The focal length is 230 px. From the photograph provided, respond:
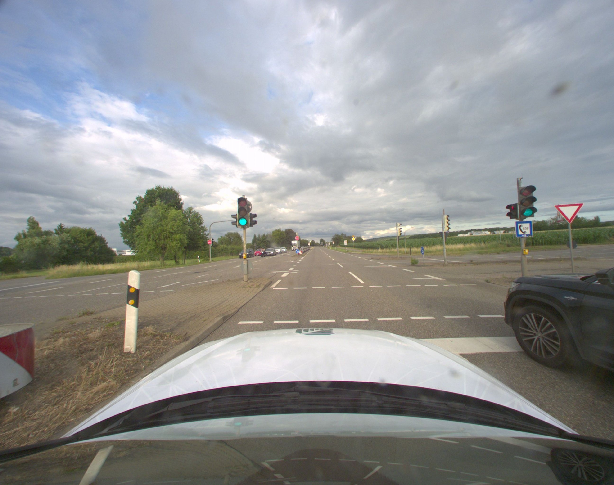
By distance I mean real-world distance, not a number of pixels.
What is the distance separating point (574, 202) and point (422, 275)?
609cm

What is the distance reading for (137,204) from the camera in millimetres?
34866

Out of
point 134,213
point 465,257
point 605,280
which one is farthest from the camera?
point 134,213

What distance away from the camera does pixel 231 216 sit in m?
9.24

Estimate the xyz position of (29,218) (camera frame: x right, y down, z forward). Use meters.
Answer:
(-82.09, -6.36, 66.81)

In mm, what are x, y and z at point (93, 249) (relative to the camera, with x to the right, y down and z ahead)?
(-75050, 2876, 79234)

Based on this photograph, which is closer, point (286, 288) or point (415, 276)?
point (286, 288)

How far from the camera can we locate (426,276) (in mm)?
10898

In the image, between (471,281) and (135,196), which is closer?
(471,281)

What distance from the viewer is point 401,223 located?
79.8 feet

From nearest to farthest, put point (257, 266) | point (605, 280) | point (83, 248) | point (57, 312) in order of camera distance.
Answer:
point (605, 280) < point (57, 312) < point (257, 266) < point (83, 248)

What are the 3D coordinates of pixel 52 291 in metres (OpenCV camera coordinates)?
(-12.52, 2.43, 11.14)

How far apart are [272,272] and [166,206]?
95.8 feet

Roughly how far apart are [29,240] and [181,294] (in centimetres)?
9051

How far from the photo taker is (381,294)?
706cm

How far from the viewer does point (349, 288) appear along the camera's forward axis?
8.02 m

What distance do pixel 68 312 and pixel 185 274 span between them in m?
10.2

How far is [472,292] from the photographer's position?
23.7 feet

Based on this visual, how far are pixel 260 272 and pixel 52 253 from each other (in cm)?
8706

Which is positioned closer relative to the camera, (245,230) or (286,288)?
(286,288)

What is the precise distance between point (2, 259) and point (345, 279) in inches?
3631

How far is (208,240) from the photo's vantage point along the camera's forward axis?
3373cm

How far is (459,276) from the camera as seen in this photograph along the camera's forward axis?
10.7 meters
